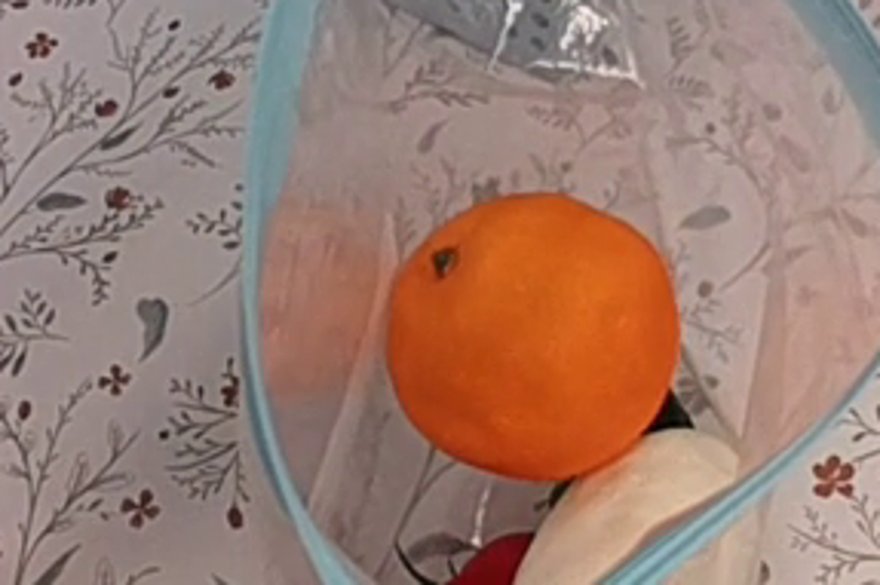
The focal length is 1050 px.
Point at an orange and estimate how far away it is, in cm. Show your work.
Location: (531, 317)
Endpoints: (387, 336), (676, 336)
Apparent size = 676 - 387 = 289 px
True size: about 7.1 cm
Distance from the camera = focal length * true size / apparent size = 1050 * 7.1 / 289 = 25.8 cm
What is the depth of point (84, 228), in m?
0.43
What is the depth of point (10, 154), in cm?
45.3
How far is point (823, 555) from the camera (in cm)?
35.8
